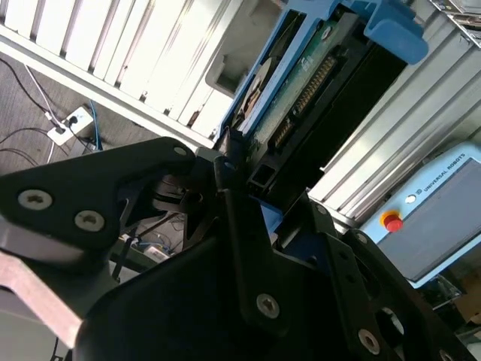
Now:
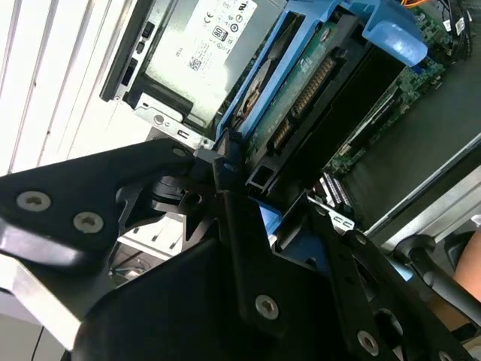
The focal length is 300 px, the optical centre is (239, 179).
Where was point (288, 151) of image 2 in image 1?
moved
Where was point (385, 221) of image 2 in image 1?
out of view
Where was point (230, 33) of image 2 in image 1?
out of view
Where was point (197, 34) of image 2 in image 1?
out of view
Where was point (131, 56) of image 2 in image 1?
out of view
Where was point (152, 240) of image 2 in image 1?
hidden
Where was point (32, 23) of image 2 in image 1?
out of view
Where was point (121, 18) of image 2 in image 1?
out of view
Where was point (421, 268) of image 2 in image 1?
out of view
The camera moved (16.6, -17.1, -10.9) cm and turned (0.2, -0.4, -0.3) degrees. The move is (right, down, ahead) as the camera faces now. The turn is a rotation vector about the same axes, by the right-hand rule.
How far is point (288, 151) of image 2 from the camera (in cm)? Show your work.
Same point in image 1: it moved, so can't triangulate
Depth ≈ 11.9 cm
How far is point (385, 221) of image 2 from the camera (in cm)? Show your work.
Same point in image 1: out of view, so can't triangulate
Depth ≈ 35.5 cm
